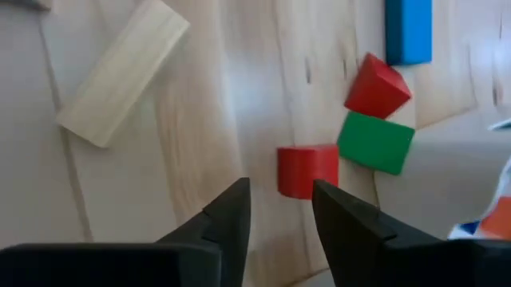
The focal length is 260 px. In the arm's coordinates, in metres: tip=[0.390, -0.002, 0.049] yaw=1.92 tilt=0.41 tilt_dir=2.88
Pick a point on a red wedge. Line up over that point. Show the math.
Red wedge: at (377, 86)
Going straight down, the gripper lands at: (256, 172)
Offset right in the image ≈ 0.071 m
Offset up in the image ≈ 0.053 m
Image right, in the arm's axes = (cos(yaw), sin(yaw)) = (cos(1.92), sin(1.92)) = (-0.342, 0.940)
Image up, in the arm's axes = (-sin(yaw), cos(yaw)) = (-0.940, -0.342)
Move = offset right · image right + offset up · image up = 0.071 · (-0.342, 0.940) + 0.053 · (-0.940, -0.342) = (-0.074, 0.049) m
Target = tip + move = (0.390, -0.002) + (-0.074, 0.049) = (0.316, 0.047) m
Distance to move = √((-0.074)² + 0.049²) = 0.089 m
Lined up already (within 0.02 m)? 0.089 ≥ 0.02, so no
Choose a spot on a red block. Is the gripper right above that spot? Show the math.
Red block: at (307, 169)
Going straight down, the gripper lands at: (256, 172)
Offset right in the image ≈ 0.026 m
Offset up in the image ≈ 0.003 m
Image right, in the arm's axes = (cos(yaw), sin(yaw)) = (cos(1.92), sin(1.92)) = (-0.342, 0.940)
Image up, in the arm's axes = (-sin(yaw), cos(yaw)) = (-0.940, -0.342)
Move = offset right · image right + offset up · image up = 0.026 · (-0.342, 0.940) + 0.003 · (-0.940, -0.342) = (-0.012, 0.023) m
Target = tip + move = (0.390, -0.002) + (-0.012, 0.023) = (0.378, 0.021) m
Distance to move = √((-0.012)² + 0.023²) = 0.026 m
Lined up (within 0.02 m)? 0.026 ≥ 0.02, so no
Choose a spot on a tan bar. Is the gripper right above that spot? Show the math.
Tan bar: at (124, 72)
Going straight down, the gripper lands at: (256, 172)
Offset right in the image ≈ -0.069 m
Offset up in the image ≈ 0.053 m
Image right, in the arm's axes = (cos(yaw), sin(yaw)) = (cos(1.92), sin(1.92)) = (-0.342, 0.940)
Image up, in the arm's axes = (-sin(yaw), cos(yaw)) = (-0.940, -0.342)
Move = offset right · image right + offset up · image up = -0.069 · (-0.342, 0.940) + 0.053 · (-0.940, -0.342) = (-0.026, -0.083) m
Target = tip + move = (0.390, -0.002) + (-0.026, -0.083) = (0.364, -0.085) m
Distance to move = √((-0.026)² + (-0.083)²) = 0.087 m
Lined up (within 0.02 m)? 0.087 ≥ 0.02, so no
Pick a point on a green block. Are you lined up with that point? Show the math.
Green block: at (375, 142)
Going straight down, the gripper lands at: (256, 172)
Offset right in the image ≈ 0.071 m
Offset up in the image ≈ 0.019 m
Image right, in the arm's axes = (cos(yaw), sin(yaw)) = (cos(1.92), sin(1.92)) = (-0.342, 0.940)
Image up, in the arm's axes = (-sin(yaw), cos(yaw)) = (-0.940, -0.342)
Move = offset right · image right + offset up · image up = 0.071 · (-0.342, 0.940) + 0.019 · (-0.940, -0.342) = (-0.042, 0.060) m
Target = tip + move = (0.390, -0.002) + (-0.042, 0.060) = (0.348, 0.058) m
Distance to move = √((-0.042)² + 0.060²) = 0.073 m
Lined up (within 0.02 m)? 0.073 ≥ 0.02, so no
